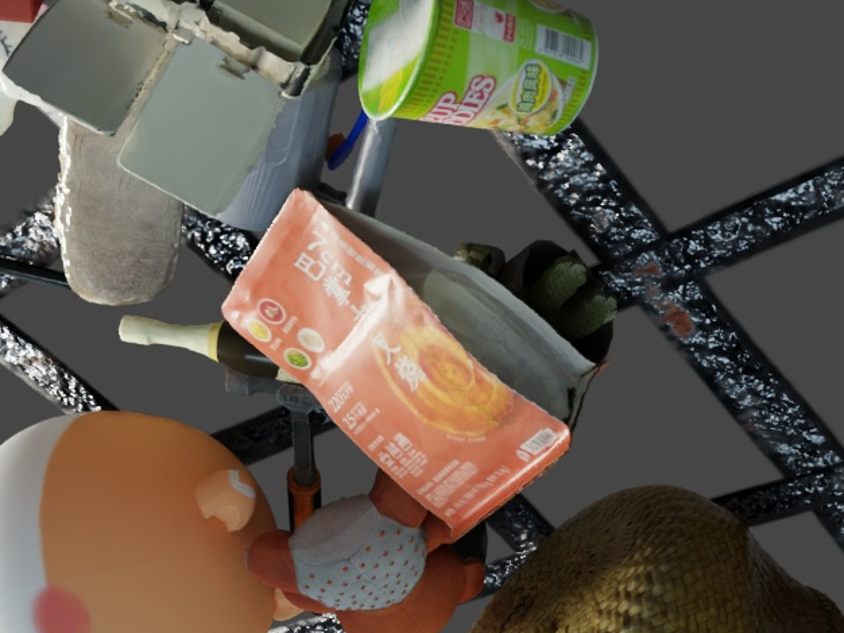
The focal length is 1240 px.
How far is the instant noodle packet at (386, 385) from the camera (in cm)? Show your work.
Edge pixels: (274, 219), (545, 471)
True size ≈ 23.5 cm
Size in the image = √((545 − 274)² + (471 − 219)²) = 370 px
Distance from the camera = focal length × true size ÷ size in the image = 1240 × 23.5 ÷ 370 = 78.8 cm
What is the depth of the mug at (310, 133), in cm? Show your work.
Edge pixels: (336, 52), (229, 227)
True size ≈ 12.5 cm
Size in the image = √((336 − 229)² + (227 − 52)²) = 205 px
Distance from the camera = focal length × true size ÷ size in the image = 1240 × 12.5 ÷ 205 = 75.6 cm
